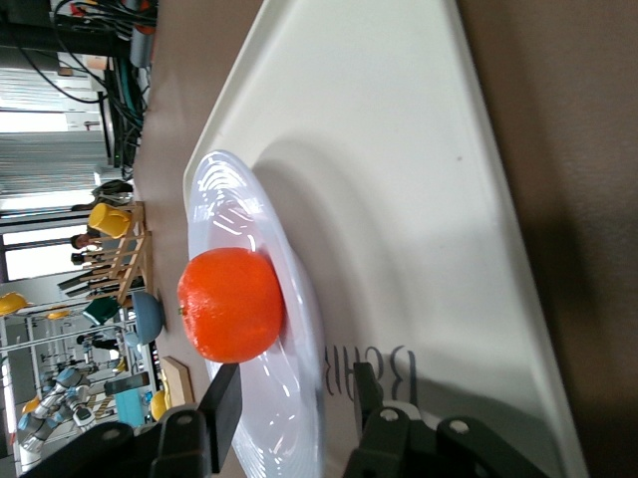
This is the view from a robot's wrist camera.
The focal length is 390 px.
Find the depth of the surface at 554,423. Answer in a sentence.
From the viewpoint of this photo, the surface at 554,423 is 4.0 in away.

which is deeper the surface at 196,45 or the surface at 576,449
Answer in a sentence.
Between the surface at 196,45 and the surface at 576,449, the object deeper in the scene is the surface at 196,45.

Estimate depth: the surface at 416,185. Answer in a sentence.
Along the camera's viewing axis, the surface at 416,185 is 5.4 in out.

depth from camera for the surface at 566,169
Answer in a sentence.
The depth of the surface at 566,169 is 3.8 in.

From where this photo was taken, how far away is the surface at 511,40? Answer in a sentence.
The camera is separated from the surface at 511,40 by 4.1 in.

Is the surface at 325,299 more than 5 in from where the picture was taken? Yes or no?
Yes

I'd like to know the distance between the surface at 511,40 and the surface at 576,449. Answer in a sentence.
Taking depth into account, the surface at 511,40 and the surface at 576,449 are 4.4 in apart.

